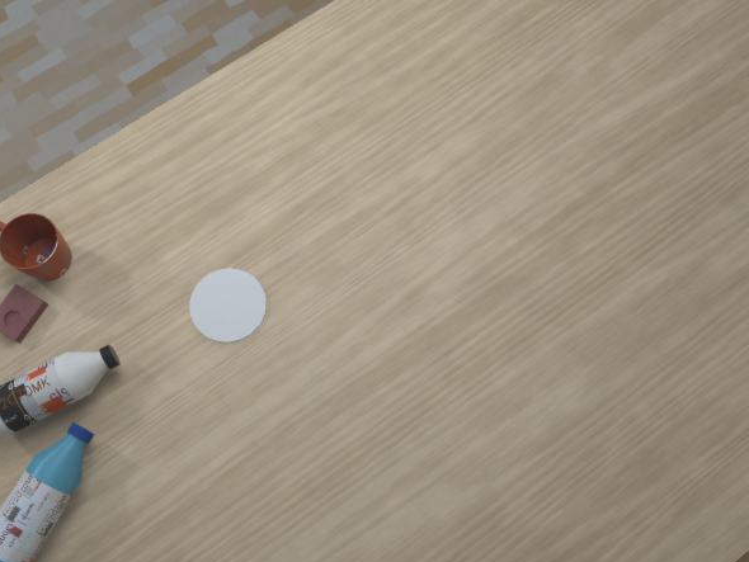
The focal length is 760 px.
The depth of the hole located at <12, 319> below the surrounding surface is 5 mm.
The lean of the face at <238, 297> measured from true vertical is 90 degrees.
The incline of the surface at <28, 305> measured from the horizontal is 0 degrees.
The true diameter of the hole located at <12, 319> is 24 mm.
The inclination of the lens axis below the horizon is 72 degrees.
